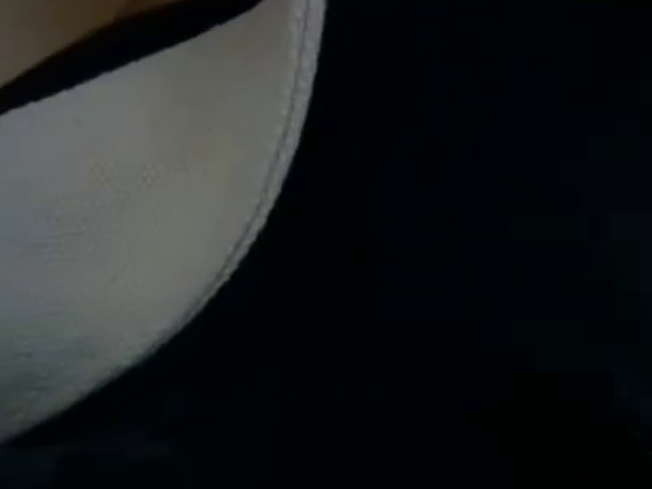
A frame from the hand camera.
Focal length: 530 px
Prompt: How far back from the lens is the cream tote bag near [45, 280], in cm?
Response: The cream tote bag near [45, 280] sits 9.1 cm from the camera.

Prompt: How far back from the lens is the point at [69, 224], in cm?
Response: The point at [69, 224] sits 9.4 cm from the camera.

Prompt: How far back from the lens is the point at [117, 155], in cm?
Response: The point at [117, 155] sits 9.9 cm from the camera.

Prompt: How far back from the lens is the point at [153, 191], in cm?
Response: The point at [153, 191] sits 10.1 cm from the camera.

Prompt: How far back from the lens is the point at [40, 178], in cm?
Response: The point at [40, 178] sits 9.4 cm from the camera.

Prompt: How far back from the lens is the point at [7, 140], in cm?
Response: The point at [7, 140] sits 9.3 cm from the camera.

